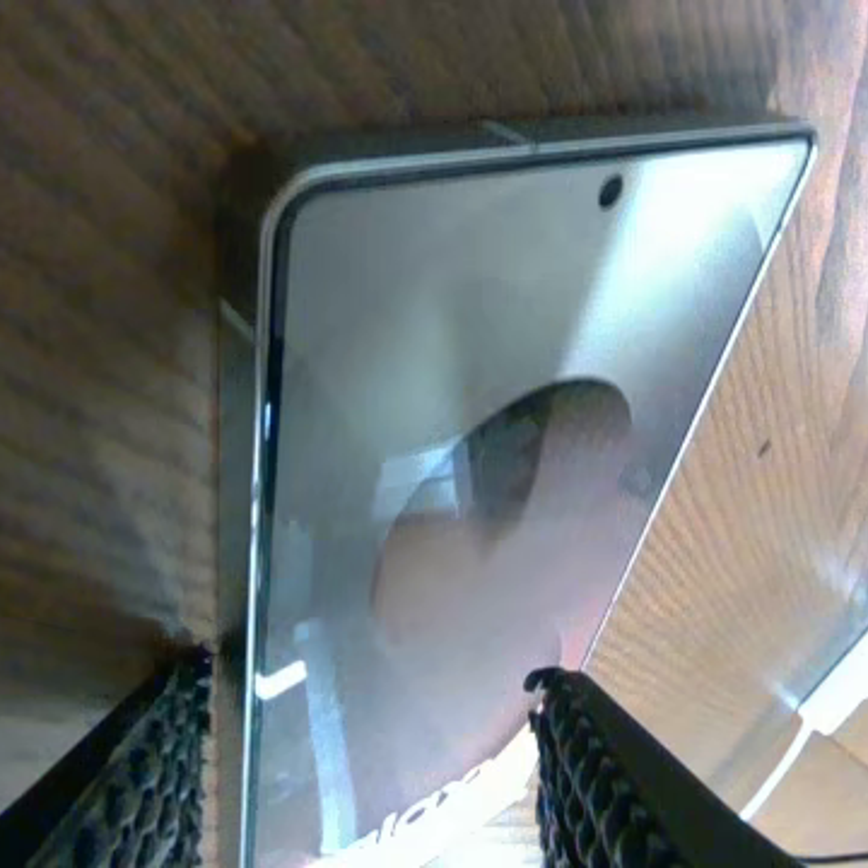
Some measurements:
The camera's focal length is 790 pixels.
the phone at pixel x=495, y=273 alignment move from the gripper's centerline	Right: 1.1 cm / up: 5.3 cm.
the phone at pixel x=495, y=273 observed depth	7.5 cm.
